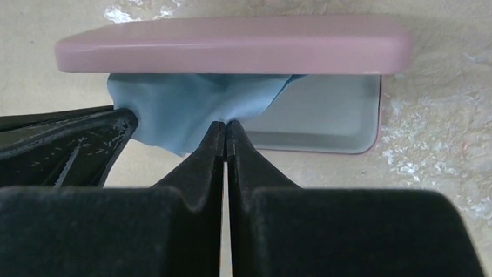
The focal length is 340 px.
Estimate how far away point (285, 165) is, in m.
0.23
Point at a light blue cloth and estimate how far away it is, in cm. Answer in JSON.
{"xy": [175, 106], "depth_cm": 17.3}
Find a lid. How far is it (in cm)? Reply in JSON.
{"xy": [330, 43], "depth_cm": 12.8}
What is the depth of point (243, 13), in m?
0.22
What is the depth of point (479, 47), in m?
0.19
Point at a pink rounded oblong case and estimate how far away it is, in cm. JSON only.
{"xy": [326, 112], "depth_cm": 21.6}
